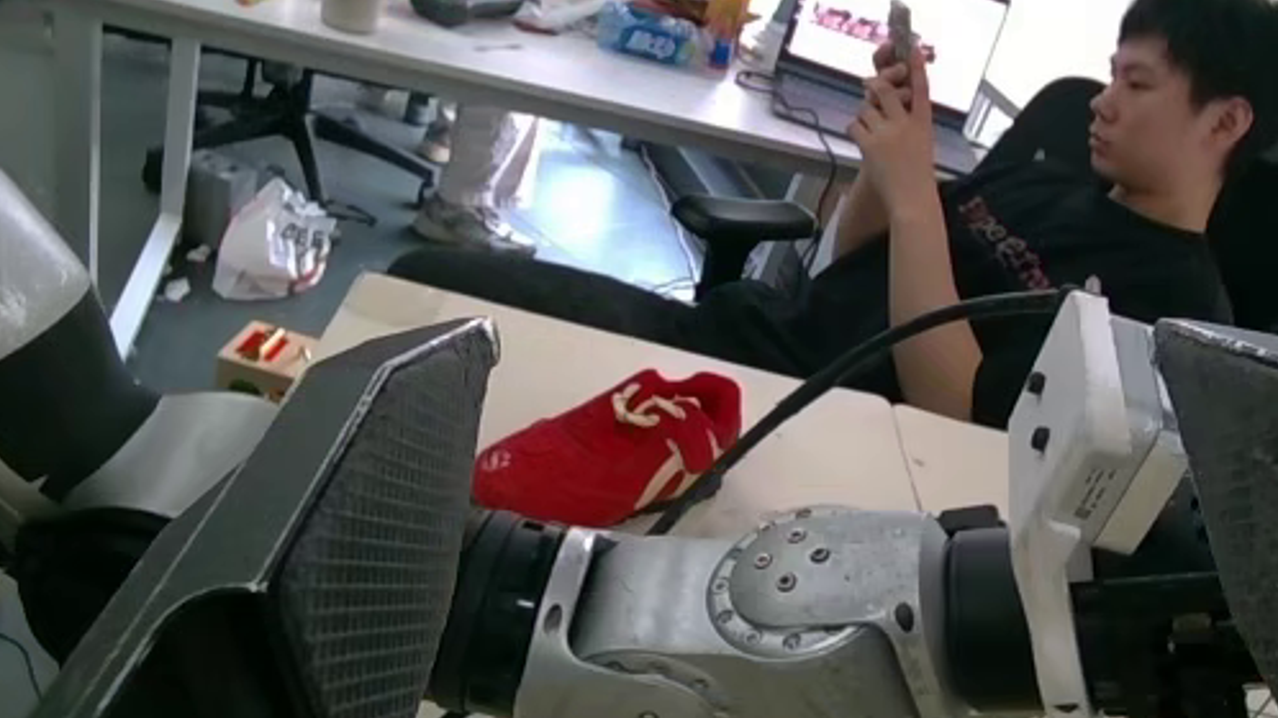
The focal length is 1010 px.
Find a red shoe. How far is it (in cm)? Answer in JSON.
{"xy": [594, 465], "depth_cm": 53.3}
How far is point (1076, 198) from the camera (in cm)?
107.4
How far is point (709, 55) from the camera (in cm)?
142.7
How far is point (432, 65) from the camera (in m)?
1.128
